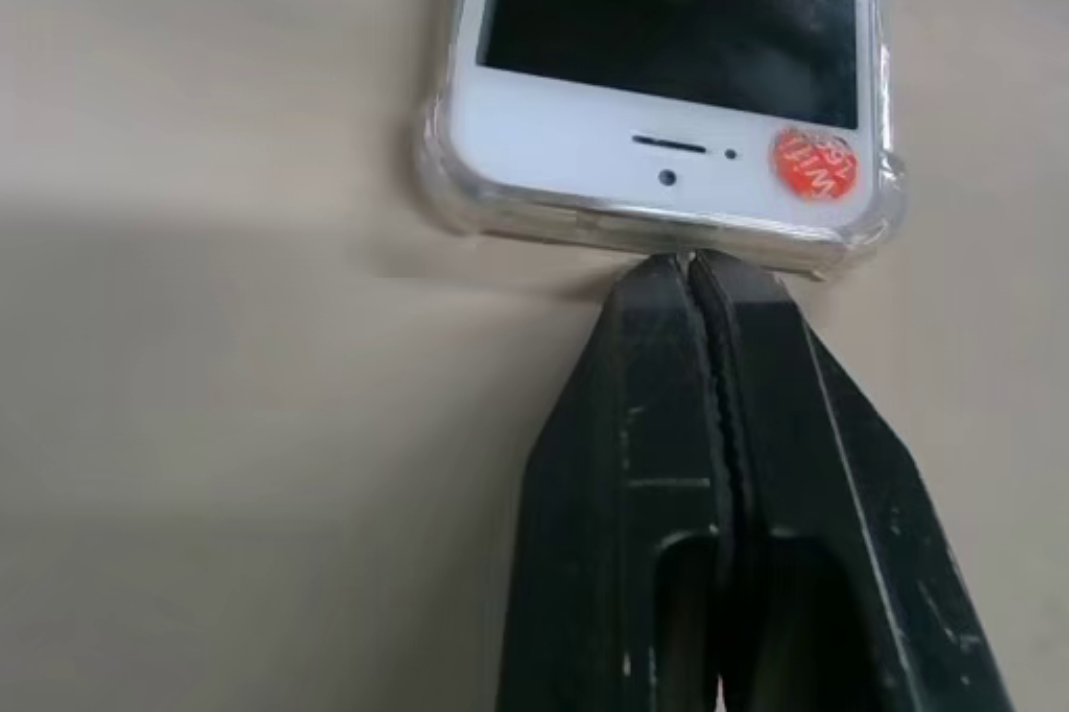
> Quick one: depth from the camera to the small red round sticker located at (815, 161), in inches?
About 4.2 inches
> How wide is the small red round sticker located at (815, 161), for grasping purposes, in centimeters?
About 1.2 centimeters
